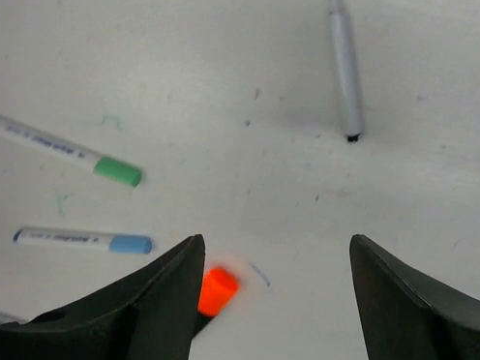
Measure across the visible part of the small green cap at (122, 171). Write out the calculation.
True span: about 3.3 cm
Endpoints: (97, 163), (141, 178)
Apparent span = sqrt((141 - 97)^2 + (178 - 163)^2) = 46 px
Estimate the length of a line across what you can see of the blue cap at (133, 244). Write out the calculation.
True span: about 3.4 cm
Endpoints: (109, 244), (152, 244)
Apparent span = 152 - 109 = 43 px
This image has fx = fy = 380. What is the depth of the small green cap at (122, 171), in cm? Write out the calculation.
Distance = focal length * true span / apparent span = 380 * 3.3 / 46 = 27.3 cm
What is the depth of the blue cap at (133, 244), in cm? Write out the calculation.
Distance = focal length * true span / apparent span = 380 * 3.4 / 43 = 30.0 cm
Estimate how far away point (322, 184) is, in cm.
24.7
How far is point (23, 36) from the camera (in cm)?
25.3
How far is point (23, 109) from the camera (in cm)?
27.5
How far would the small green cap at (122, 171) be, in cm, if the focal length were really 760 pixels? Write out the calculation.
Distance = focal length * true span / apparent span = 760 * 3.3 / 46 = 54.5 cm
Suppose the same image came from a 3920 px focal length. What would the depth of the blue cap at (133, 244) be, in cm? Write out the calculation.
Distance = focal length * true span / apparent span = 3920 * 3.4 / 43 = 310.0 cm
